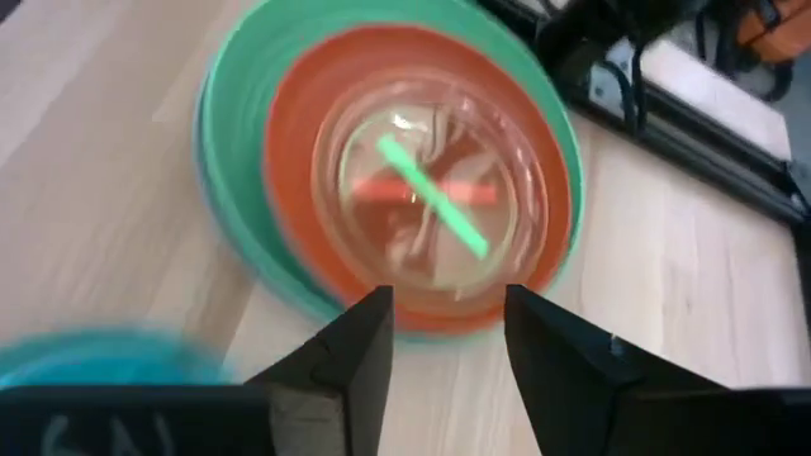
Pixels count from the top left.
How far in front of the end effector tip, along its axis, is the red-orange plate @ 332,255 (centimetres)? 9.2 cm
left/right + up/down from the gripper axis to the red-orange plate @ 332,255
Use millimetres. left 48 mm, down 28 mm
